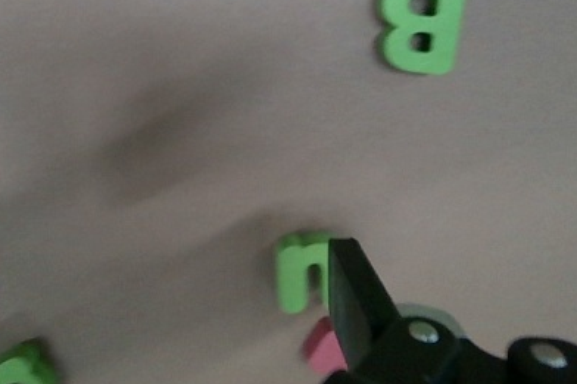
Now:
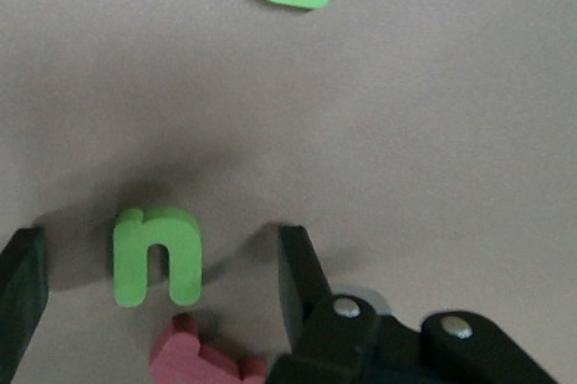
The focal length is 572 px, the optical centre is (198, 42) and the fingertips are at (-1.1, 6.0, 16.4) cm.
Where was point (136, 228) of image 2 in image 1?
[298, 251]
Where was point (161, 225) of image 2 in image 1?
[317, 249]
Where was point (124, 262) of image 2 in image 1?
[289, 279]
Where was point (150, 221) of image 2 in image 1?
[310, 246]
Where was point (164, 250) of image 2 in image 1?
[314, 267]
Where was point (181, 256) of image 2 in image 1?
[326, 274]
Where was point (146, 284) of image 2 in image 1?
[305, 295]
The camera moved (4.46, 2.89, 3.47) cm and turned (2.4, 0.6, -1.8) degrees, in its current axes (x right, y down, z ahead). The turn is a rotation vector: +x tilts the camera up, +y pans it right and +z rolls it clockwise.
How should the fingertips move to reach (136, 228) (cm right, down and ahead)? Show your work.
Same point in image 1: (298, 251)
Lens distortion: small
Without the rotation = (298, 251) rotated by (-2.4, -0.6, 1.8) degrees = (286, 281)
Shift in x = 286 - 136 = 150 px
Pixels from centre = 286 - 198 = 88 px
Depth = (focal length · move right - pixels from centre · move ahead) / shift = (572 · 4.46 - 88 · 3.47) / 150 = (2551.12 - 305.36) / 150 = 2245.76 / 150 = 15.0 cm
Right of the camera = (x - centre x) · depth / focal length = (136 - 198) · 15.0 / 572 = -1.6 cm
Down from the camera = (y - centre y) · depth / focal length = (228 - 42) · 15.0 / 572 = 4.9 cm
Offset = (right, down, depth) - fingertips = (-1.6, 4.9, 15.0) - (-1.1, 6.0, 16.4) = (-0.5, -1.1, -1.4) cm
Between the fingers? maybe
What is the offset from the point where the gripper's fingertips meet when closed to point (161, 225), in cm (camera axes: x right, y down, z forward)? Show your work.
Same point in image 1: (317, 249)
Lens distortion: small
Without the rotation = (317, 249) rotated by (-2.4, -0.6, 1.8) degrees = (306, 280)
Shift in x = 306 - 161 = 145 px
Pixels from centre = 306 - 198 = 108 px
Depth = (focal length · move right - pixels from centre · move ahead) / shift = (572 · 4.46 - 108 · 3.47) / 145 = (2551.12 - 374.76) / 145 = 2176.36 / 145 = 15.0 cm
Right of the camera = (x - centre x) · depth / focal length = (161 - 198) · 15.0 / 572 = -1.0 cm
Down from the camera = (y - centre y) · depth / focal length = (225 - 42) · 15.0 / 572 = 4.8 cm
Offset = (right, down, depth) - fingertips = (-1.0, 4.8, 15.0) - (-1.1, 6.0, 16.4) = (0.1, -1.2, -1.4) cm
Between the fingers? maybe
